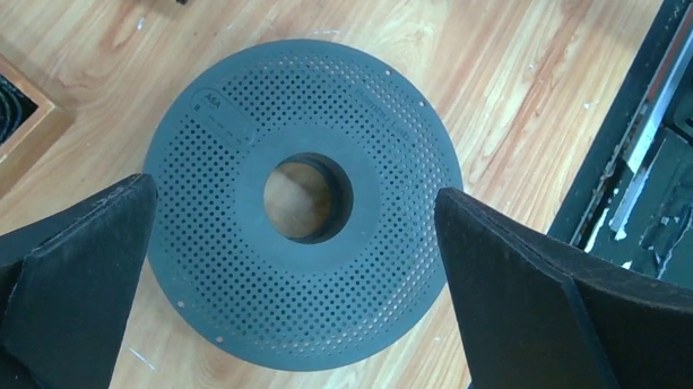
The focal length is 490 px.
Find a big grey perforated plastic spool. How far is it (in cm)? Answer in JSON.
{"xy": [299, 305], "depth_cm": 28.7}
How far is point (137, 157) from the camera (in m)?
0.348
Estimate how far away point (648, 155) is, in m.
0.410
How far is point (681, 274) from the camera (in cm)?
39.2
